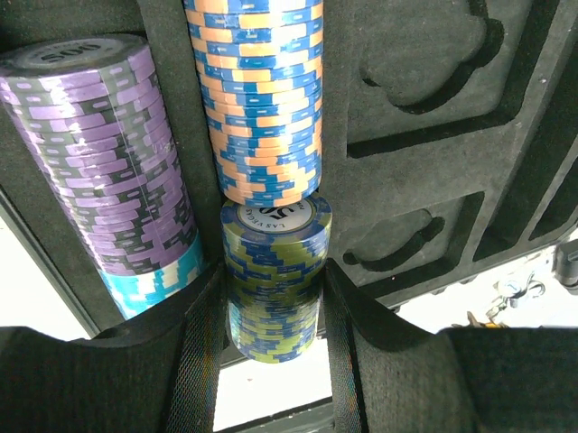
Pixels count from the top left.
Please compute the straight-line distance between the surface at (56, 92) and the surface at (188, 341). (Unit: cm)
6.6 cm

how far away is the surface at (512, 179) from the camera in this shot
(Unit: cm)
23.4 cm

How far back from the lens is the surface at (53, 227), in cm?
11.8 cm

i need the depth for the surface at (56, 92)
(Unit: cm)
8.1 cm

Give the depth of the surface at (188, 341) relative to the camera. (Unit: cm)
8.5 cm

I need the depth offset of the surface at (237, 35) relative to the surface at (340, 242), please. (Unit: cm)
-10.1 cm

